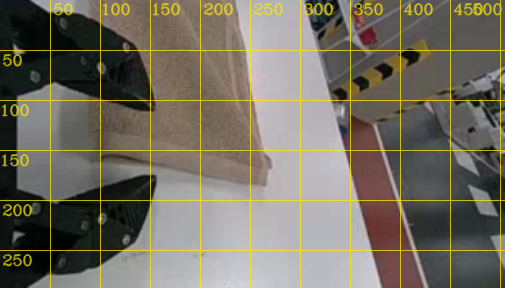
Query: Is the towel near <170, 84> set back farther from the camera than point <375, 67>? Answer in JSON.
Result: {"estimate": false}
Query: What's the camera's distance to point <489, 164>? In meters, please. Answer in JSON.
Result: {"estimate_m": 8.75}
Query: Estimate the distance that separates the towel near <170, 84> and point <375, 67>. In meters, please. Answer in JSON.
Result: {"estimate_m": 2.17}
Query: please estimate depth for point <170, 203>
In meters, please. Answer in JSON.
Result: {"estimate_m": 0.21}
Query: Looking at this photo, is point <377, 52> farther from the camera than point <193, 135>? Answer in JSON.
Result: {"estimate": true}
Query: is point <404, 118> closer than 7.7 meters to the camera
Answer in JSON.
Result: {"estimate": true}
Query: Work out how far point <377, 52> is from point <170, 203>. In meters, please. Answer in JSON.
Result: {"estimate_m": 2.25}
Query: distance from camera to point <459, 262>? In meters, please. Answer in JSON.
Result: {"estimate_m": 3.29}
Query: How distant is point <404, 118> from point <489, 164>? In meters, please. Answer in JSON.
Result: {"estimate_m": 7.21}
